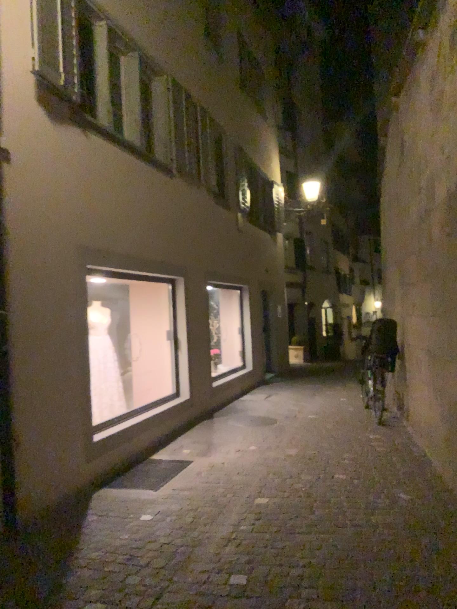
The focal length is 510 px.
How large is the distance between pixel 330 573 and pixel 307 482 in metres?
1.47

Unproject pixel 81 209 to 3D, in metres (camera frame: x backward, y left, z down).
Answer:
(-4.83, 1.39, -0.84)

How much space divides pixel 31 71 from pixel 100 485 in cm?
361

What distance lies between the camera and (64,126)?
15.4 ft

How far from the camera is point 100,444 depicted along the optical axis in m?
4.95

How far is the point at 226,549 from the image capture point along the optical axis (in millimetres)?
3283

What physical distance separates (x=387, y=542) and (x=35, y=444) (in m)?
2.70

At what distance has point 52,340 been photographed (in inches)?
173

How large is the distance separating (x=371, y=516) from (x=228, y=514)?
1037 mm

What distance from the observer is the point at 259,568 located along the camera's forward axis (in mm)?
3014

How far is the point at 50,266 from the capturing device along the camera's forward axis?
440 centimetres

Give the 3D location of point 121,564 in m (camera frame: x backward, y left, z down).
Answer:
(-3.18, 0.66, 1.66)

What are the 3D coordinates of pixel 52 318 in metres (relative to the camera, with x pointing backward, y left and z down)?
(-4.40, 1.51, 0.18)

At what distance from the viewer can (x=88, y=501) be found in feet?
13.8

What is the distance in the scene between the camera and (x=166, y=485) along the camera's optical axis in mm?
4512

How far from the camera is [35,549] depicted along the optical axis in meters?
3.39
